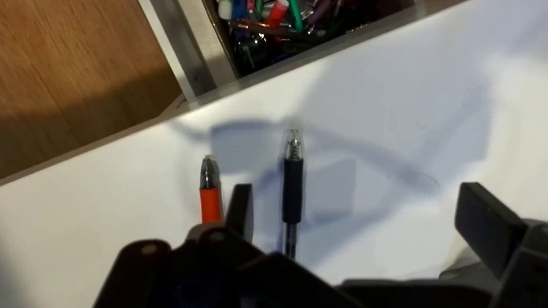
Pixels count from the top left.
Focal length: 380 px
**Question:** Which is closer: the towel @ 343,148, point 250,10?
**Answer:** No towel in view

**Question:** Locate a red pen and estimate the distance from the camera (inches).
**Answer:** 211,204, 8.1 in

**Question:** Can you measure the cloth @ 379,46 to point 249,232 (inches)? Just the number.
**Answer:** Not in the image

